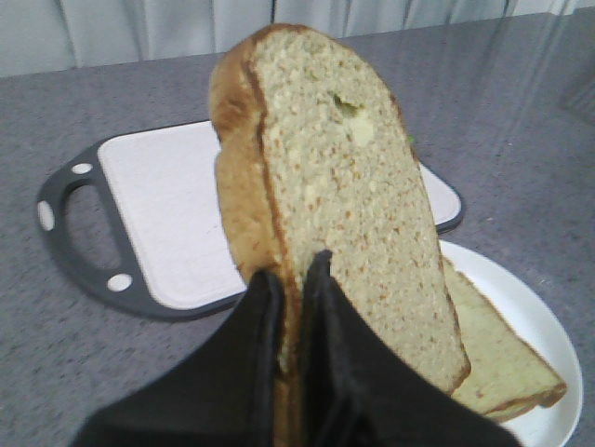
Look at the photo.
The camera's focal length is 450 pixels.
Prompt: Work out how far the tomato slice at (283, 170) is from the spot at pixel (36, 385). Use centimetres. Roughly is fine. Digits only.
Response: can't see any tomato slice

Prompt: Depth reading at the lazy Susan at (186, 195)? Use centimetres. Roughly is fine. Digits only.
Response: not in frame

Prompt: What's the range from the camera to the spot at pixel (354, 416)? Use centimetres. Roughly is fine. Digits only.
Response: 6

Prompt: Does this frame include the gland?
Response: no

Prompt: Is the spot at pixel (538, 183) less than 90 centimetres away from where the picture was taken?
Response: yes

